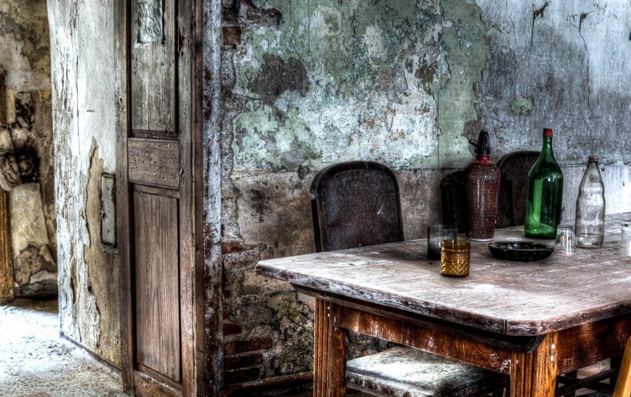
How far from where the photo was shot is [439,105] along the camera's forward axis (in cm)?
438

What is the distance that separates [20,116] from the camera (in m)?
6.35

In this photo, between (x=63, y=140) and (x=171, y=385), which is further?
(x=63, y=140)

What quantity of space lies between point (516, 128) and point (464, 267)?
216 cm

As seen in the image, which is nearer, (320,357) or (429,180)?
(320,357)

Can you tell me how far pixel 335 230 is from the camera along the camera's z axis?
142 inches

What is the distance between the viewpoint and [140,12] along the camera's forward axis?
4.16 m

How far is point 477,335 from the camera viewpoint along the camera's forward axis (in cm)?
229

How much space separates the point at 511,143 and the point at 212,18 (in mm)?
1722

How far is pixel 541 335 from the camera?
86.5 inches

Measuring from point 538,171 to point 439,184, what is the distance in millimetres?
1113

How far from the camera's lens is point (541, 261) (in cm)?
296

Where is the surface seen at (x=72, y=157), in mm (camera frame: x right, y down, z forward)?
(-1264, -211, 5043)

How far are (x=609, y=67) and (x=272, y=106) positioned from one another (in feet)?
7.03

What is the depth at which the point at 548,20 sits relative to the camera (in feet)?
15.5

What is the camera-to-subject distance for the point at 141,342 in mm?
4347

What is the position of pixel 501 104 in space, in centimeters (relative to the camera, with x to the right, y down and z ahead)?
(94, -47, 460)

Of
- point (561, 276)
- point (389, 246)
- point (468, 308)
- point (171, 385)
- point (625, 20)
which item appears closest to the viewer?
point (468, 308)

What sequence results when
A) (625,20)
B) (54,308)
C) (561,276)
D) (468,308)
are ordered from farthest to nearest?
(54,308) → (625,20) → (561,276) → (468,308)

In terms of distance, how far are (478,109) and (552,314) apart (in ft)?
8.06

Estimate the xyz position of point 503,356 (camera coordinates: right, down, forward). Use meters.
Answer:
(0.47, 0.39, 2.25)

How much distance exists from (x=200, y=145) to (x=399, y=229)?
0.87 meters

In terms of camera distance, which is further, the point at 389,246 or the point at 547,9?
the point at 547,9
